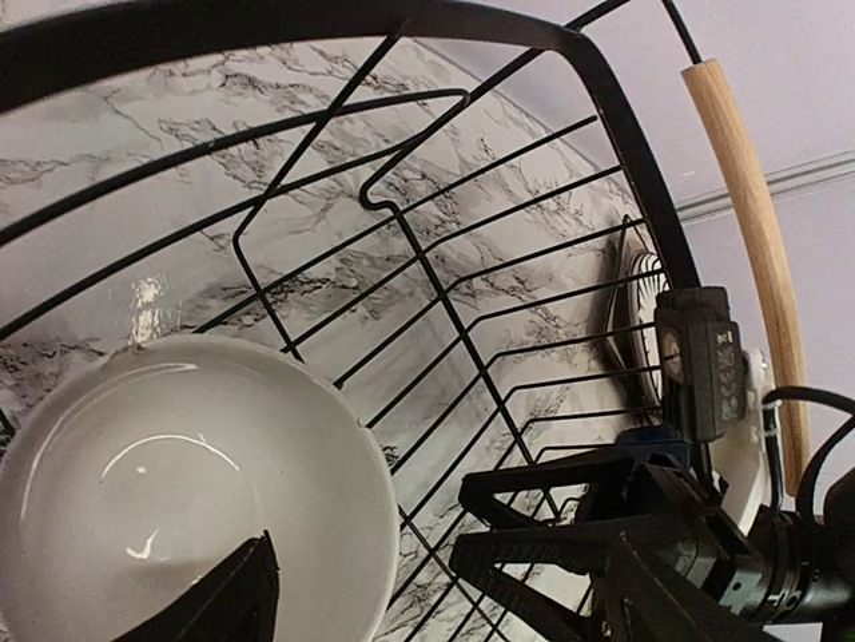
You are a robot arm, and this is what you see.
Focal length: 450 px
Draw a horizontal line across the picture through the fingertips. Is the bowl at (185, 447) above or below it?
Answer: above
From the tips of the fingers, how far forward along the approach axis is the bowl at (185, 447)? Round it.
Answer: 2in
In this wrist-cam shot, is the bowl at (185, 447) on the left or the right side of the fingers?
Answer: left
